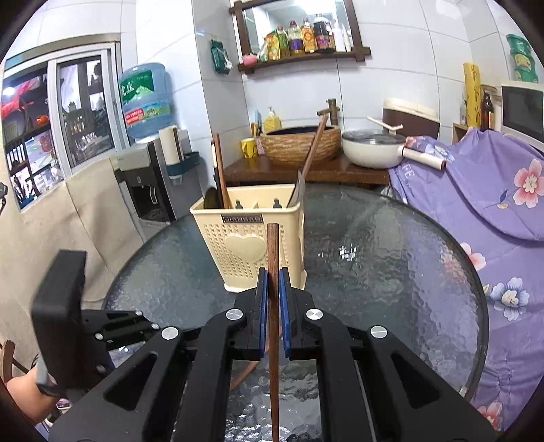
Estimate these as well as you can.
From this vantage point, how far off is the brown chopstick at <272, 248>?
0.133 m.
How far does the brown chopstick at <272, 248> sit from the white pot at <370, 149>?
Around 0.717 m, point to point.
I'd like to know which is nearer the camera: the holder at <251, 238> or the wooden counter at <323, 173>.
The holder is nearer.
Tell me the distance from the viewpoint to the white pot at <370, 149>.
0.685 m from the camera.
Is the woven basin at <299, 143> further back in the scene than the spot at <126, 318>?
Yes
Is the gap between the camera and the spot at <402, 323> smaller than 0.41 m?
Yes
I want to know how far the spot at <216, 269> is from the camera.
It's roughly 0.393 m from the lens.
